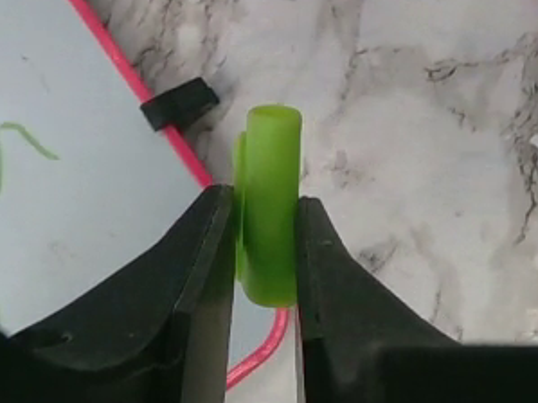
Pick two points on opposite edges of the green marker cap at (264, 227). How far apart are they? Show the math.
Physical span ≈ 4.2 cm
Opposite edges: (262, 306), (269, 107)
Span in the image = sqrt((269 - 262)^2 + (306 - 107)^2) = 199 px
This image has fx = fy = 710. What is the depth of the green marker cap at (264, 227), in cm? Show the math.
Depth = focal length * physical span / span in the image = 710 * 4.2 / 199 = 15.0 cm
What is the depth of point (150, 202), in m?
0.296
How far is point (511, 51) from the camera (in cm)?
30.1
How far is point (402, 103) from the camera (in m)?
0.312
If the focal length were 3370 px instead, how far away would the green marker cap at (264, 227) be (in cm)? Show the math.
Depth = focal length * physical span / span in the image = 3370 * 4.2 / 199 = 71.1 cm
